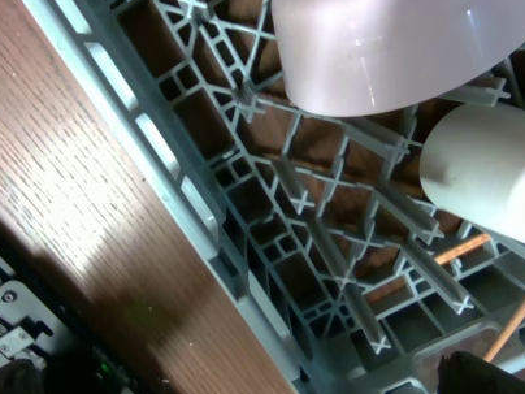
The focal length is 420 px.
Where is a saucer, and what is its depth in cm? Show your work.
Pixel: (402, 47)
Edge pixels: (281, 55), (507, 55)
Apparent span = 507 - 281 = 226 px
Actual span: about 9.1 cm
Depth = focal length * actual span / apparent span = 420 * 9.1 / 226 = 16.9 cm
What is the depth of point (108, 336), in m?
0.35
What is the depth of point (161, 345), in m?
0.36
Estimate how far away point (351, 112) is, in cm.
17.7
